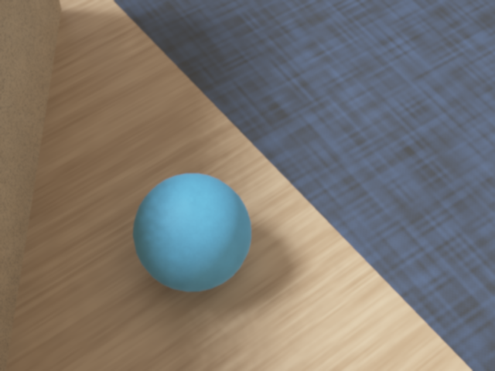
range to the surface at (64, 331): 406 mm
deeper object, the ball near (192, 232) vs the surface at (467, 1): the surface at (467, 1)
the surface at (193, 163) depth value: 464 mm
direct distance the surface at (139, 83)–the ball near (192, 232): 150 mm
viewer distance to the surface at (8, 266): 400 mm
